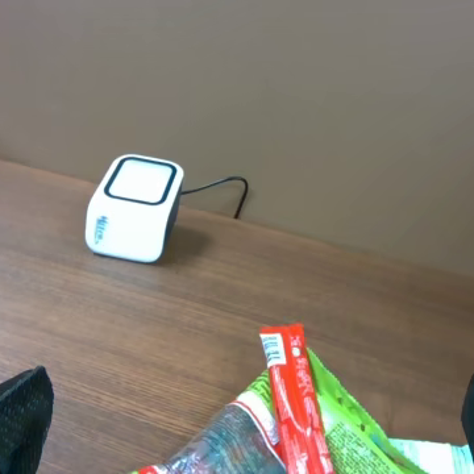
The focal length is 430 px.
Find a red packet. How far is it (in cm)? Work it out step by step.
Pixel: (290, 394)
Opposite edges: (276, 405), (315, 396)
Size in pixels = √((315 − 276)² + (405 − 396)²) = 40 px
Real size ≈ 2.7 cm
Distance from the camera = focal length × real size ÷ size in pixels = 430 × 2.7 ÷ 40 = 29.0 cm
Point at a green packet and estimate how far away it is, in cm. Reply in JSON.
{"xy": [233, 447], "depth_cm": 26.4}
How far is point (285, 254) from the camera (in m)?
0.574
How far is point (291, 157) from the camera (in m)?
0.597
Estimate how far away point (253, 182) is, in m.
0.624
